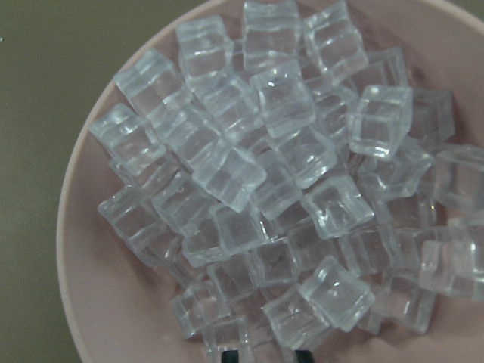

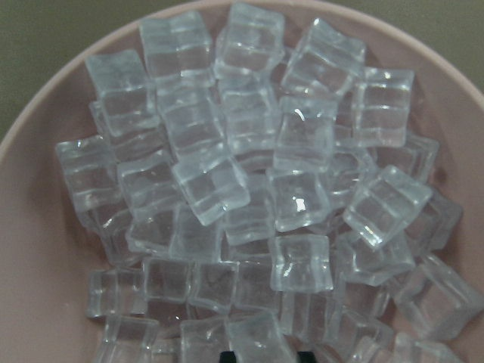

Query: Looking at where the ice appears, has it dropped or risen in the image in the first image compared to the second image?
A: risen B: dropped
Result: A
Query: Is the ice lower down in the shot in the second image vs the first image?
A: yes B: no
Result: A
